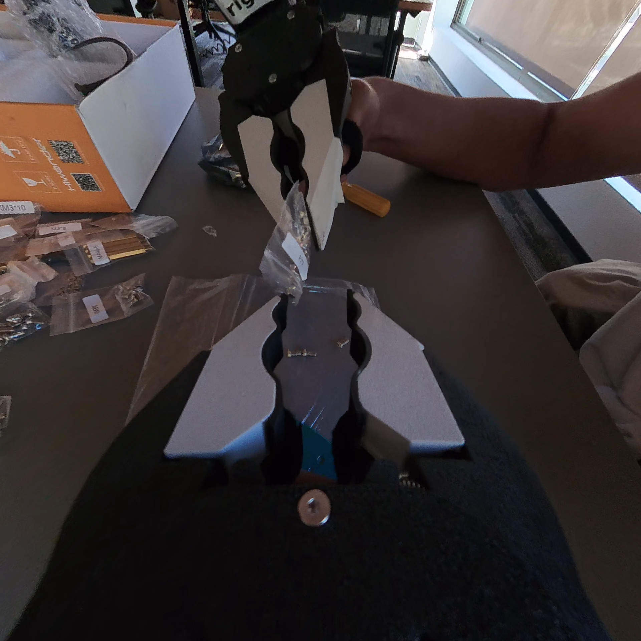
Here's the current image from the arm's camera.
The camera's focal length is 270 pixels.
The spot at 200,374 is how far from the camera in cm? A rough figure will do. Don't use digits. eight centimetres
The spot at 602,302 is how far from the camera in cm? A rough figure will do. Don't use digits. thirty-seven centimetres
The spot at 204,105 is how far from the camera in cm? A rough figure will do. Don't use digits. forty-three centimetres
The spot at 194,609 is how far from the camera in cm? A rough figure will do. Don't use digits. four centimetres
